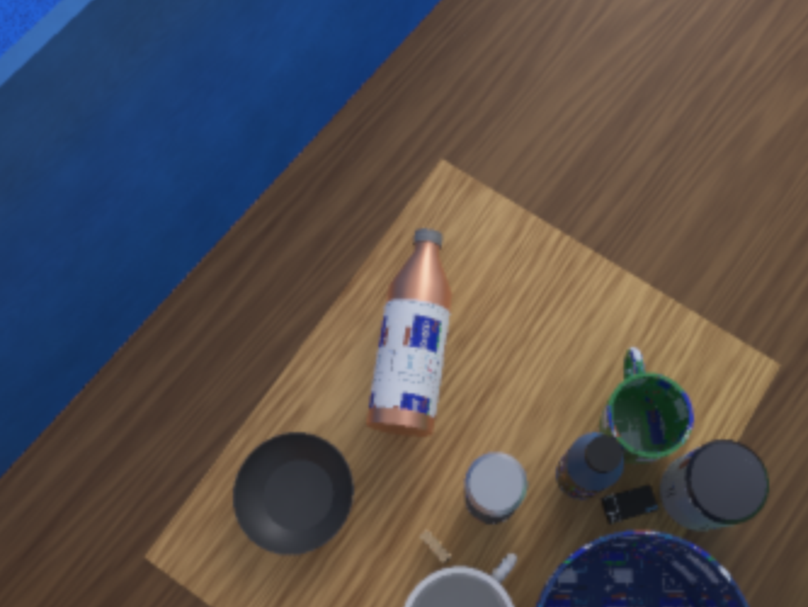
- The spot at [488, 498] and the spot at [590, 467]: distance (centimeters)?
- 9 centimetres
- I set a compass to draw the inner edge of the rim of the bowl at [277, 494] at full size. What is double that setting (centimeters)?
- 11 centimetres
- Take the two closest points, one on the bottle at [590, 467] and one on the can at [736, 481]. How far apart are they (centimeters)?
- 5 centimetres
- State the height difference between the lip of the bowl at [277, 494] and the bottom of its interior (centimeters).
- 3 centimetres
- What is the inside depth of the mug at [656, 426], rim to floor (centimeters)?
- 8 centimetres
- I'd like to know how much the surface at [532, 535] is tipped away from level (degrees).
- 0°
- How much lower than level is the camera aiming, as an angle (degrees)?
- 72°
